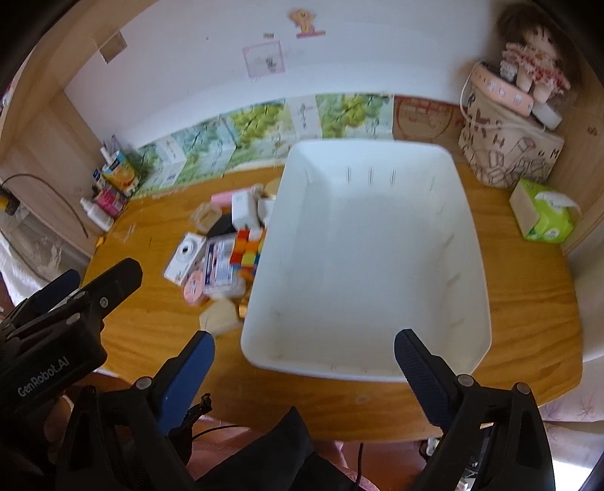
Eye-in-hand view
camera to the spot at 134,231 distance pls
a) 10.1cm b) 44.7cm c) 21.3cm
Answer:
b)
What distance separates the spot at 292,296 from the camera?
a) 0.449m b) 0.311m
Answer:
b)
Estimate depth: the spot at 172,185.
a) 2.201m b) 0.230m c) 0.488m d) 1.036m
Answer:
c)
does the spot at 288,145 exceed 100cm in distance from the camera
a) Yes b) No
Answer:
b)
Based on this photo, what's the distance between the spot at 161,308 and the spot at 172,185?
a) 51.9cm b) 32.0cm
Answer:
b)
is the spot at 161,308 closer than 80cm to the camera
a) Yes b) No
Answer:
a)
